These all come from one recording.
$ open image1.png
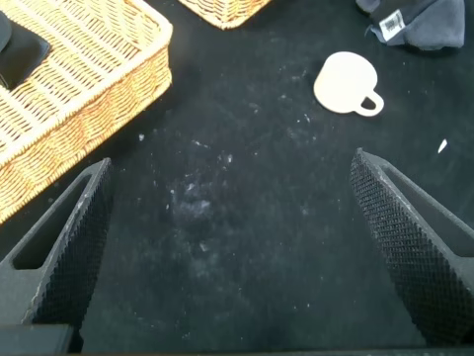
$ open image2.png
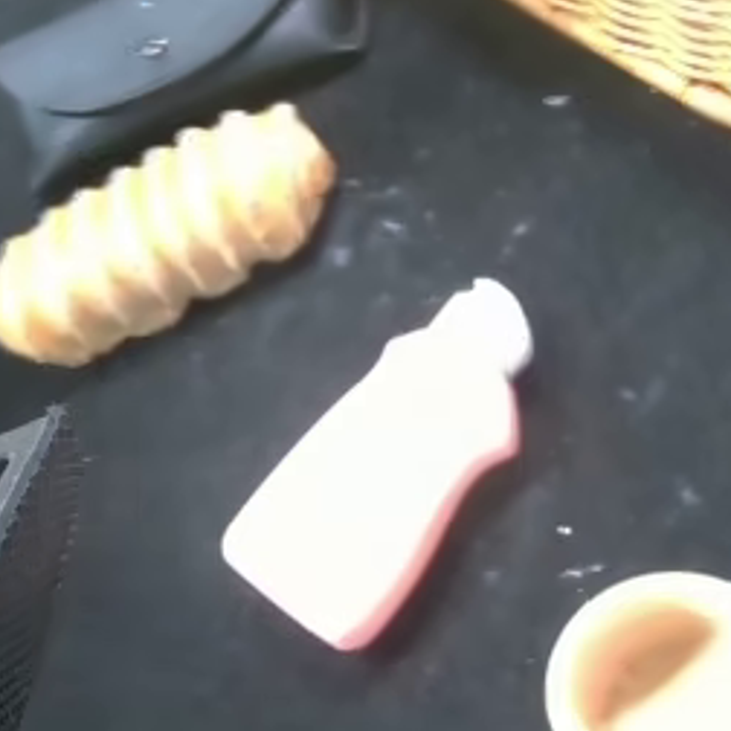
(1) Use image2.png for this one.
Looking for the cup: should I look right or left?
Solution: right
